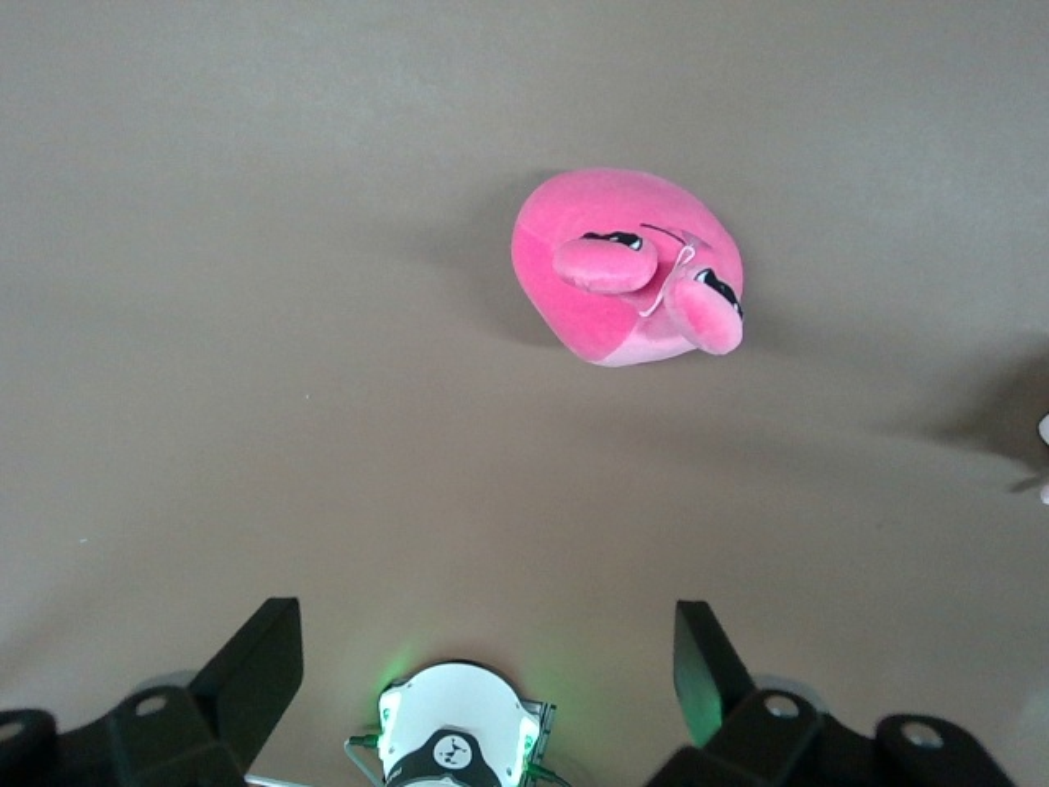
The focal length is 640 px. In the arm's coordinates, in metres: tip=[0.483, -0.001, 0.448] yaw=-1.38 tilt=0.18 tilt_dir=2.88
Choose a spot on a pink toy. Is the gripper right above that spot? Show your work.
Pink toy: pixel (628, 266)
Going straight down, the gripper lands at: (554, 353)
Error right in the image ≈ 0.051 m
Error up in the image ≈ 0.086 m
Image right, in the arm's axes = (cos(yaw), sin(yaw)) = (cos(-1.38), sin(-1.38)) = (0.190, -0.982)
Image up, in the arm's axes = (-sin(yaw), cos(yaw)) = (0.982, 0.190)
Move = error right * image right + error up * image up = 0.051 * (0.190, -0.982) + 0.086 * (0.982, 0.190) = (0.094, -0.034) m
New position = tip + move = (0.483, -0.001) + (0.094, -0.034) = (0.577, -0.035) m
Length of the move = sqrt(0.094^2 + (-0.034)^2) = 0.100 m
Lined up (within 0.02 m)? 0.100 >= 0.02, so no
